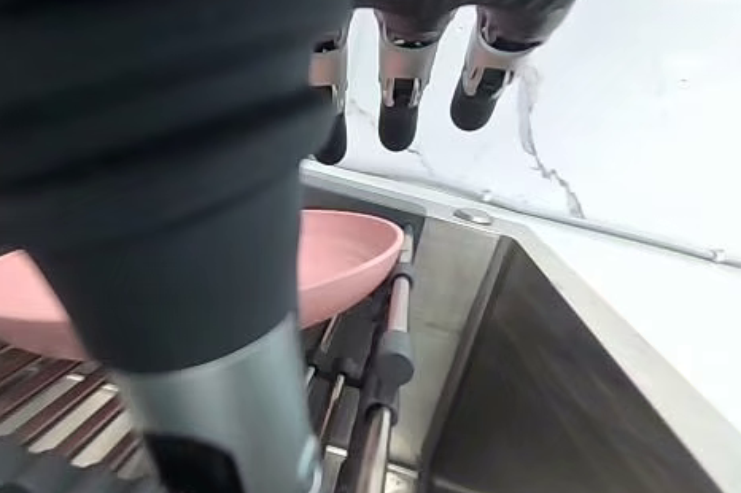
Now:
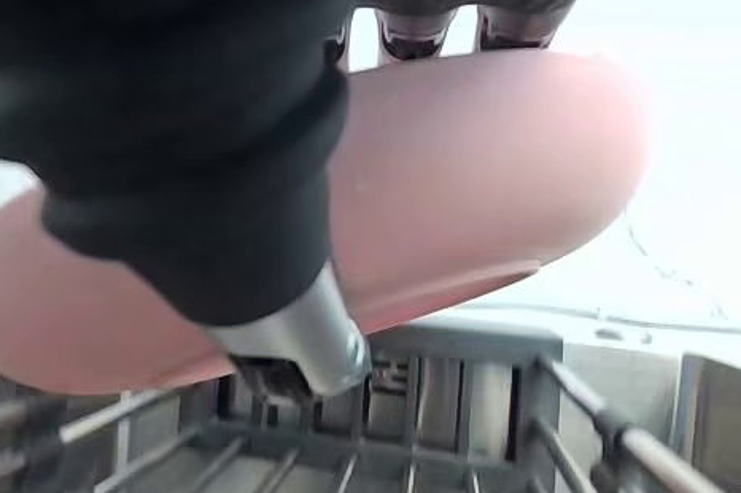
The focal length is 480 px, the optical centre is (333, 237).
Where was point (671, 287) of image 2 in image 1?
[551, 183]
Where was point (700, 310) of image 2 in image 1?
[567, 206]
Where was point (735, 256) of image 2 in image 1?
[611, 166]
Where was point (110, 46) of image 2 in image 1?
on the gripper
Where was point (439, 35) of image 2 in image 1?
on the gripper
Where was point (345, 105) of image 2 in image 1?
on the gripper
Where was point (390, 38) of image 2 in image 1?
on the gripper
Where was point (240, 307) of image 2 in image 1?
on the gripper
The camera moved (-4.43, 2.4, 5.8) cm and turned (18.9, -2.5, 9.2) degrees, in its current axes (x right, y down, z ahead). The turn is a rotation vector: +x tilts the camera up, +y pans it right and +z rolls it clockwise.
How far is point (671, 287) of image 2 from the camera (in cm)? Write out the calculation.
Match in image 1: (551, 183)
Lens distortion: small
With the camera's turn undone = (551, 183) rotated by (-18.9, 2.5, -9.2) degrees = (579, 306)
Disparity in x = 579 − 671 = -92 px
Pixels from centre = 579 − 333 = 246 px
Depth = (focal length × move right − pixels from centre × move ahead) / disparity = (480 × (-4.43) − 246 × 5.8) / (-92) = (-2126.4 − 1426.8) / (-92) = -3553.2 / (-92) = 38.6 cm
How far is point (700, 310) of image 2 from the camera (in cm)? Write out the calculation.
Match in image 1: (567, 206)
Lens distortion: small
With the camera's turn undone = (567, 206) rotated by (-18.9, 2.5, -9.2) degrees = (603, 327)
Disparity in x = 603 − 700 = -97 px
Pixels from centre = 603 − 333 = 270 px
Depth = (focal length × move right − pixels from centre × move ahead) / disparity = (480 × (-4.43) − 270 × 5.8) / (-97) = (-2126.4 − 1566) / (-97) = -3692.4 / (-97) = 38.1 cm
